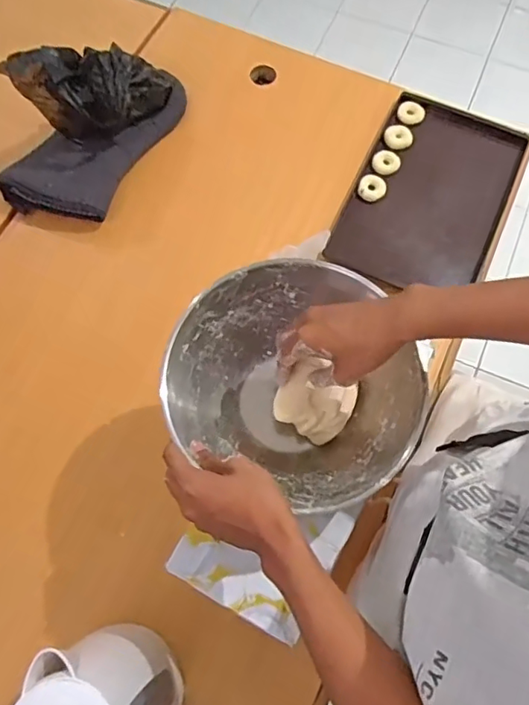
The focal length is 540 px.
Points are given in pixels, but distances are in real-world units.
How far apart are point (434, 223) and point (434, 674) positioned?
0.710 metres

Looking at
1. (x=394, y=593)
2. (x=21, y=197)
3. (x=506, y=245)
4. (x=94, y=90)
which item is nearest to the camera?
(x=394, y=593)

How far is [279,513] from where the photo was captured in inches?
18.33

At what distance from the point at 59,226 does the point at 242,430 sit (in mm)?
495

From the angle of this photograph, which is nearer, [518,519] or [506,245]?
[518,519]

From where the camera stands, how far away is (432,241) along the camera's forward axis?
0.900m

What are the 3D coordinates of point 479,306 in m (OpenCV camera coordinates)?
(0.182, -0.039, 0.452)

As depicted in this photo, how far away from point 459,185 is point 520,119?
49.91 inches

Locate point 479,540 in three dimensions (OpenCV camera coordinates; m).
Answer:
(0.144, 0.126, 0.359)

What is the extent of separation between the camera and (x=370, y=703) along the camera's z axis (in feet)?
1.214

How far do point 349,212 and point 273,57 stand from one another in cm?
33.5

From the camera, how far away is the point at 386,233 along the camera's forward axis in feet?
2.978

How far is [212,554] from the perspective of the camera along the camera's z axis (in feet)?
1.907

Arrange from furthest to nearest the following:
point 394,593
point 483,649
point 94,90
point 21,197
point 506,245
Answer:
point 506,245, point 21,197, point 94,90, point 394,593, point 483,649

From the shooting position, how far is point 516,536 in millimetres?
351

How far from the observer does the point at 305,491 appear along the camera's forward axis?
563 millimetres

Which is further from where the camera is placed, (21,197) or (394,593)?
(21,197)

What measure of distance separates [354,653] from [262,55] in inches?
37.68

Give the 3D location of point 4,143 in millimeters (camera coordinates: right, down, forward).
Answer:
(-440, -355, 932)

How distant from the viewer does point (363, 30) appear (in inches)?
78.35

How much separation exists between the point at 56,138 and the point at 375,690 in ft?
2.790

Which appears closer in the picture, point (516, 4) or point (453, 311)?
point (453, 311)

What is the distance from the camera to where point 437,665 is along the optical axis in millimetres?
357
